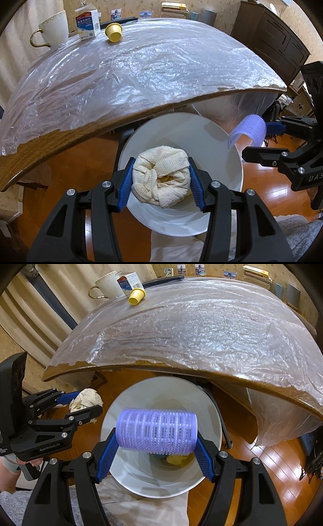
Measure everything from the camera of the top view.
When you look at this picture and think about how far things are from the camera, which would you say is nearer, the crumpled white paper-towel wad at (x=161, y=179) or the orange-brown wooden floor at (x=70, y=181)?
the crumpled white paper-towel wad
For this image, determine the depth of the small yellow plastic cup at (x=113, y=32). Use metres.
about 0.158 metres
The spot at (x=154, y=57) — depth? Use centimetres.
about 14.5 centimetres
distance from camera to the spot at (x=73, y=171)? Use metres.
about 0.880 metres
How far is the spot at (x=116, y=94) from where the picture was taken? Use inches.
about 4.2 inches
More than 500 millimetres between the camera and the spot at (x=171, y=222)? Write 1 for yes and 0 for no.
0
